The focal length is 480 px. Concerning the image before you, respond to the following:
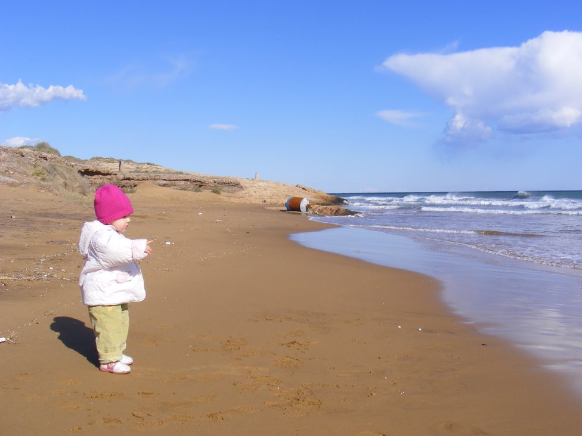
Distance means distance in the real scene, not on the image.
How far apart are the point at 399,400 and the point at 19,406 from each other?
226 centimetres

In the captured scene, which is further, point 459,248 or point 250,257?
point 459,248

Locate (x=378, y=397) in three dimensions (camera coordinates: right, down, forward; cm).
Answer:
(56, 115, 308)

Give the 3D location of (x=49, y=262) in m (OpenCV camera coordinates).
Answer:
(-3.38, 0.63, 6.75)

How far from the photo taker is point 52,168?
20210mm

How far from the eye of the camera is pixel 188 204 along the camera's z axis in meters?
25.2

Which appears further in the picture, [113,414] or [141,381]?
[141,381]

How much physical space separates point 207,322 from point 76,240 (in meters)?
5.28

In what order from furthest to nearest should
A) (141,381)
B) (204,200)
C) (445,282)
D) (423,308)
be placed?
(204,200), (445,282), (423,308), (141,381)

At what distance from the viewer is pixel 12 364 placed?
333 centimetres

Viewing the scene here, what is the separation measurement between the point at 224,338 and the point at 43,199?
41.8ft

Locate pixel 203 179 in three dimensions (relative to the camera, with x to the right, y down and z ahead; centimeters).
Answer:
(-678, -296, 3729)

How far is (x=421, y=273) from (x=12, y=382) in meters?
6.43

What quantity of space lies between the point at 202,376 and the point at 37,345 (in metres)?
1.42

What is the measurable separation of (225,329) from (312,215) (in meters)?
20.8

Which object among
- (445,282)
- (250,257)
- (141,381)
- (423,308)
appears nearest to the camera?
(141,381)

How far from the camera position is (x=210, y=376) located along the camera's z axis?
333 cm

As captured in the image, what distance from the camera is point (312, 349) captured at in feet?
13.1

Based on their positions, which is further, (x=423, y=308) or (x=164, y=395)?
(x=423, y=308)

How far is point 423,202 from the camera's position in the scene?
5646 cm

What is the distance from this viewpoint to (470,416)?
9.43ft

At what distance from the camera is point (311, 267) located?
26.6ft

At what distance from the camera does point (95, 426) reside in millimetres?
2581
